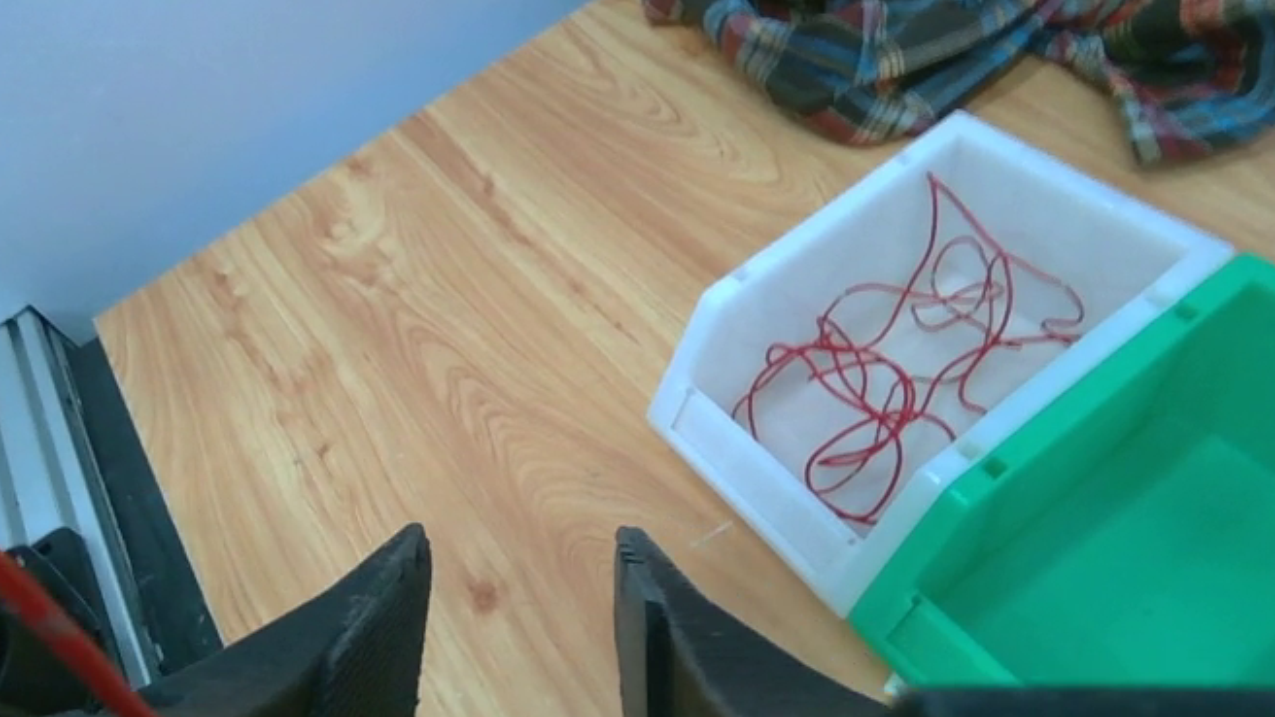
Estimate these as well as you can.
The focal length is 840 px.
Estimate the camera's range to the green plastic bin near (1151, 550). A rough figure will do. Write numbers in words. thirty-one centimetres
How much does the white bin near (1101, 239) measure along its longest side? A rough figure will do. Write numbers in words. nineteen centimetres
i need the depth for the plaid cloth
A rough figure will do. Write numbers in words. forty-five centimetres
